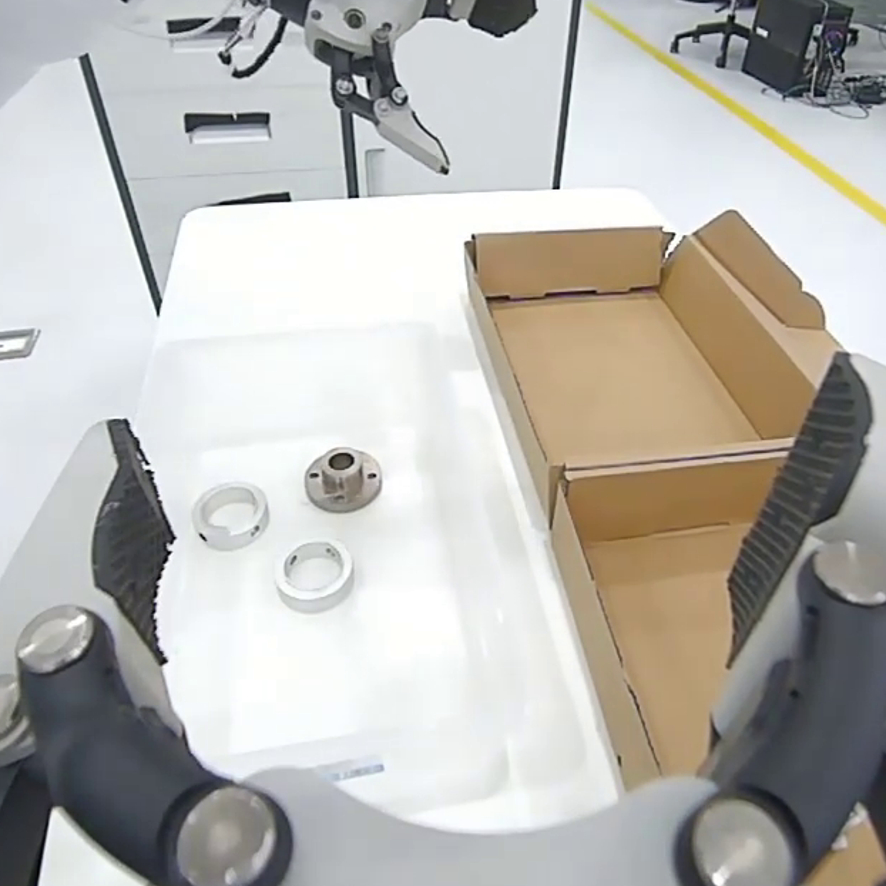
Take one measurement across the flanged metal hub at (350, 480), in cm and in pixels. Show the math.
True span ≈ 5.5 cm
Edges: (305, 480), (382, 480)
Apparent span = 382 − 305 = 77 px
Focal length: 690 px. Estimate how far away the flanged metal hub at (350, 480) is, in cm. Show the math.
Depth = focal length × true span ÷ apparent span = 690 × 5.5 ÷ 77 = 49.3 cm
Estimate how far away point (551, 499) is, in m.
0.459
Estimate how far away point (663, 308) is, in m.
0.716
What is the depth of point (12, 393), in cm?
150.5
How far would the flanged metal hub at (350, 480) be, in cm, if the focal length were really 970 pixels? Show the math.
Depth = focal length × true span ÷ apparent span = 970 × 5.5 ÷ 77 = 69.3 cm
